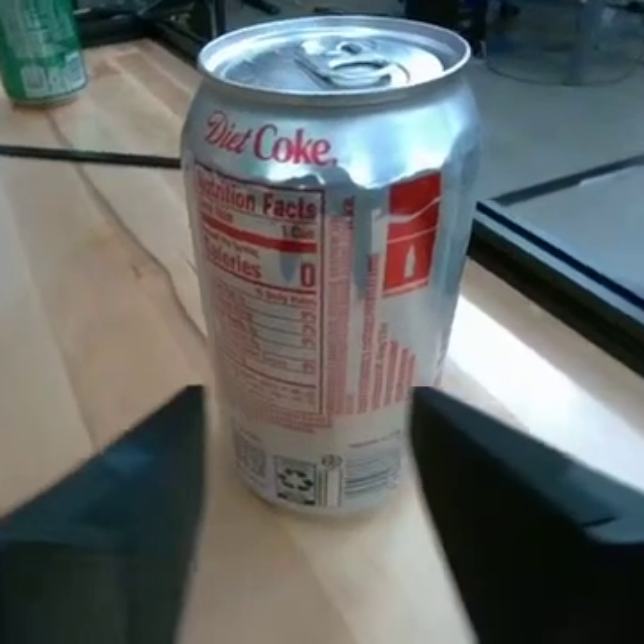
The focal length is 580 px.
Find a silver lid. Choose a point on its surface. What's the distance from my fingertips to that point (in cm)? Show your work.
Where the fingertips would meet: at (324, 415), depth: about 10.9 cm
Silver lid: at (349, 56), depth: about 11.6 cm
Forward = object depth - fingertip depth = 11.6 - 10.9 = 0.7 cm
Right of the fingertips: about 0.6 cm
Down from the fingertips: about -7.0 cm
Straight-line distance = sqrt(forward^2 + right^2 + down^2) = sqrt(0.7^2 + 0.6^2 + (-7.0)^2) = 7.1 cm
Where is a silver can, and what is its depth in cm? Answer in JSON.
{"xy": [330, 136], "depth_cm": 10.3}
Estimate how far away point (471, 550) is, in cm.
7.8
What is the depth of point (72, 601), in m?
0.04
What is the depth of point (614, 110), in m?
2.48
